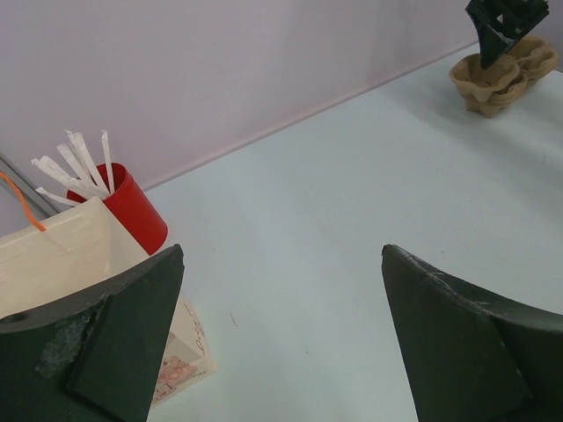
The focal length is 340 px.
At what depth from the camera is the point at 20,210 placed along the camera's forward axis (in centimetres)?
64.2

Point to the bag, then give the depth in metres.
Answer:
[62, 255], 0.371 metres

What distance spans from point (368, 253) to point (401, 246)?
0.05 m

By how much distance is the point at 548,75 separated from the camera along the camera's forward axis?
75.3cm

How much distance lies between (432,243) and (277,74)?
0.47 m

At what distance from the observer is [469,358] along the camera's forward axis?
0.08 meters

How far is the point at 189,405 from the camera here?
453 millimetres

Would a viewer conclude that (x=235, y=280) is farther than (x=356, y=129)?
No

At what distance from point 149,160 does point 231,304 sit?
392 mm

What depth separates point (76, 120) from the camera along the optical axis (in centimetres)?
63.6

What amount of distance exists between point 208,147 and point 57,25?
34.0 cm

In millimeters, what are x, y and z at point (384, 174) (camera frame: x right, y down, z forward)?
(191, -75, 654)

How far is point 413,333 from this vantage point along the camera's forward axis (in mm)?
114

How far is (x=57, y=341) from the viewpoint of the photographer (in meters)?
0.07

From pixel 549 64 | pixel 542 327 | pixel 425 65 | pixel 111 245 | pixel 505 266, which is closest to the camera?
pixel 542 327

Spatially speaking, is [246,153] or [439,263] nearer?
[439,263]

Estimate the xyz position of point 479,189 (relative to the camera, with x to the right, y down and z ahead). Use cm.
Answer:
(33.6, -4.2, 58.8)

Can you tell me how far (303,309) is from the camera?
1.670 feet
